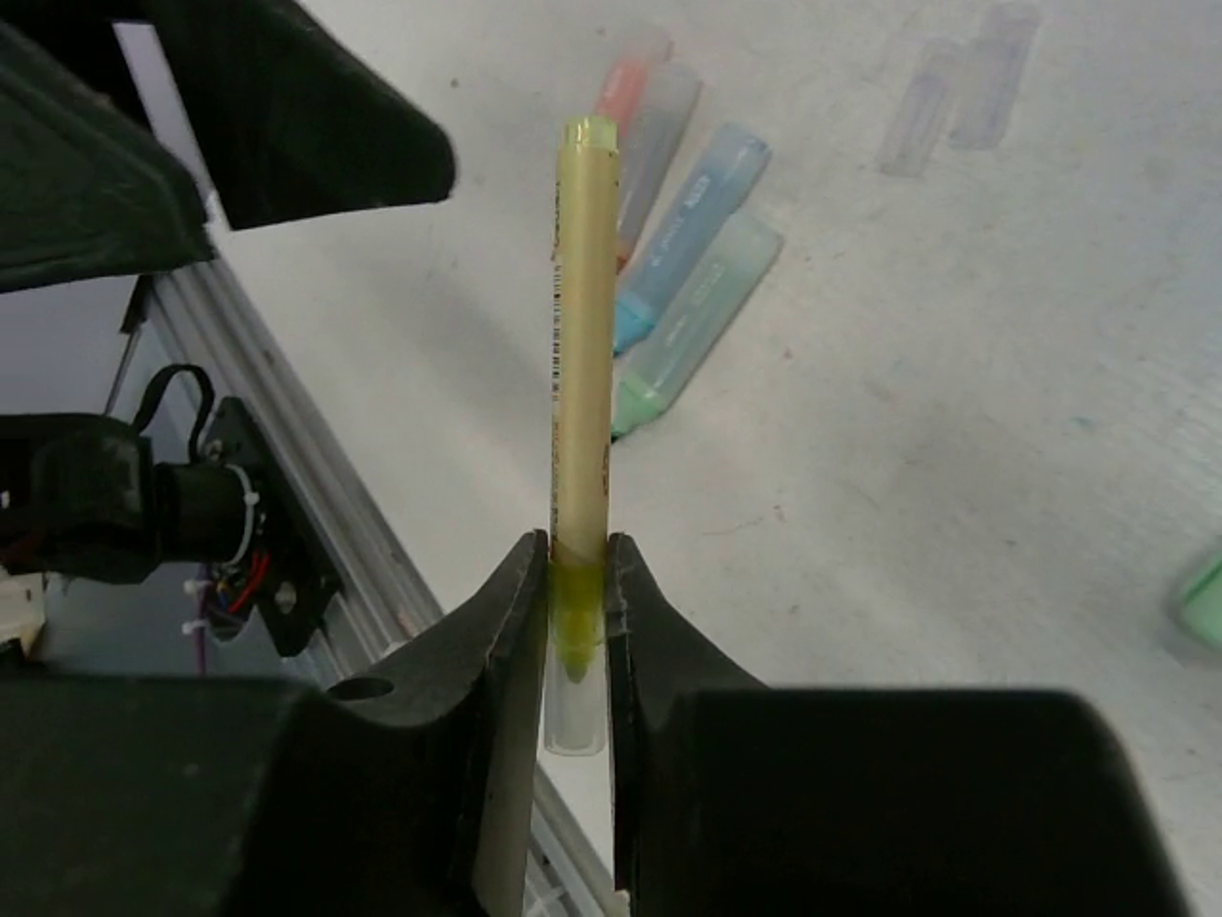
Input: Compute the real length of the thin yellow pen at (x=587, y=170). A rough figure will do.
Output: Approx. 120 millimeters.
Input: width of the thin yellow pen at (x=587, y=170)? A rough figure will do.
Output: Approx. 10 millimeters.
